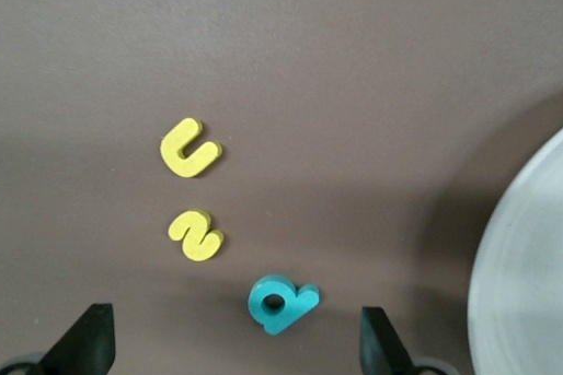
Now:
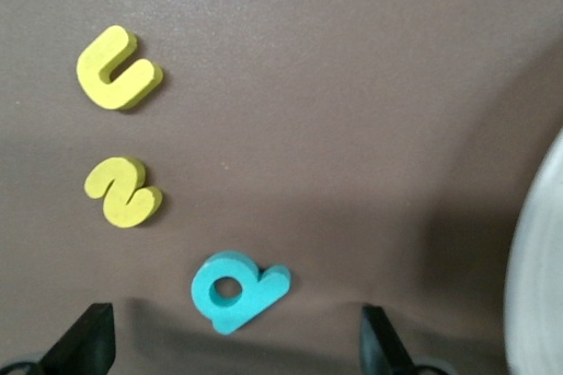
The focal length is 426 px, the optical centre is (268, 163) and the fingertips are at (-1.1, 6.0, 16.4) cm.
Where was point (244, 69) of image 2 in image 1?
[283, 141]
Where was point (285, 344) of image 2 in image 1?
[316, 341]
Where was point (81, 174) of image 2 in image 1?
[165, 223]
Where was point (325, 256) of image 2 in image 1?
[344, 277]
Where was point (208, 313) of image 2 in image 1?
[261, 320]
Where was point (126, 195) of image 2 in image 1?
[199, 238]
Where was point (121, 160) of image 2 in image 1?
[194, 213]
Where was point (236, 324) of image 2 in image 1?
[280, 327]
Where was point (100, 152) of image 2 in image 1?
[179, 207]
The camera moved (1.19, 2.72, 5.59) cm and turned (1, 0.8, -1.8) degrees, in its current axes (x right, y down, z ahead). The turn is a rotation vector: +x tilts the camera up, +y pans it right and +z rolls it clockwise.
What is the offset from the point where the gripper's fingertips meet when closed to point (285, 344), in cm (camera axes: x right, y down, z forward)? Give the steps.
Match in image 1: (316, 341)
Lens distortion: small
Without the rotation = (316, 341) rotated by (-1, -0.8, 1.8) degrees = (305, 351)
Parallax in x = 305 - 285 = 20 px
Pixels from centre = 305 - 268 = 37 px
Depth = (focal length × move right - pixels from centre × move ahead) / parallax = (426 × 1.19 - 37 × 5.59) / 20 = (506.94 - 206.83) / 20 = 300.11 / 20 = 15.0 cm
Right of the camera = (x - centre x) × depth / focal length = (285 - 268) × 15.0 / 426 = 0.6 cm
Down from the camera = (y - centre y) × depth / focal length = (344 - 163) × 15.0 / 426 = 6.4 cm
From the fingertips = (right, down, depth) - fingertips = (0.6, 6.4, 15.0) - (-1.1, 6.0, 16.4) = (1.7, 0.4, -1.4) cm
Between the fingers? yes
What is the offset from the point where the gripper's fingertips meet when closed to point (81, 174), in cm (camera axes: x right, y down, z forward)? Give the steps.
Match in image 1: (165, 223)
Lens distortion: small
Without the rotation = (165, 223) rotated by (-1, -0.8, 1.8) degrees = (156, 227)
Parallax in x = 156 - 81 = 75 px
Pixels from centre = 156 - 268 = -112 px
Depth = (focal length × move right - pixels from centre × move ahead) / parallax = (426 × 1.19 - (-112) × 5.59) / 75 = (506.94 - (-626.08)) / 75 = 1133.02 / 75 = 15.1 cm
Right of the camera = (x - centre x) × depth / focal length = (81 - 268) × 15.1 / 426 = -6.6 cm
Down from the camera = (y - centre y) × depth / focal length = (174 - 163) × 15.1 / 426 = 0.4 cm
From the fingertips = (right, down, depth) - fingertips = (-6.6, 0.4, 15.1) - (-1.1, 6.0, 16.4) = (-5.5, -5.6, -1.3) cm
Between the fingers? no
